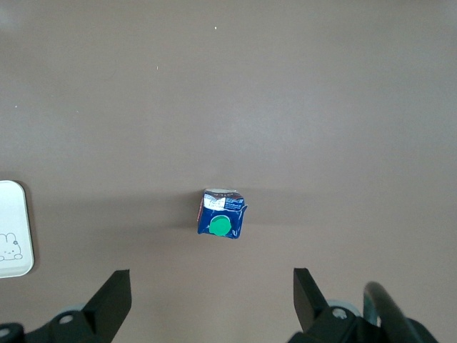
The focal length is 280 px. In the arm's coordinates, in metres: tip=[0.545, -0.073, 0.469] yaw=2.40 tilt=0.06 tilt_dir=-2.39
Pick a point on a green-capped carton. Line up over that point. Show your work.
Green-capped carton: at (221, 214)
Going straight down, the gripper lands at: (220, 201)
Offset right in the picture ≈ 0.001 m
Offset up in the picture ≈ -0.019 m
Picture right, in the arm's axes = (cos(yaw), sin(yaw)) = (cos(2.40), sin(2.40)) = (-0.737, 0.675)
Picture up, in the arm's axes = (-sin(yaw), cos(yaw)) = (-0.675, -0.737)
Move = offset right × picture right + offset up × picture up = 0.001 × (-0.737, 0.675) + (-0.019) × (-0.675, -0.737) = (0.012, 0.015) m
Target = tip + move = (0.545, -0.073) + (0.012, 0.015) = (0.557, -0.058) m
Distance to move = √(0.012² + 0.015²) = 0.019 m
Lined up before the move (within 0.02 m)? 0.019 < 0.02, so yes
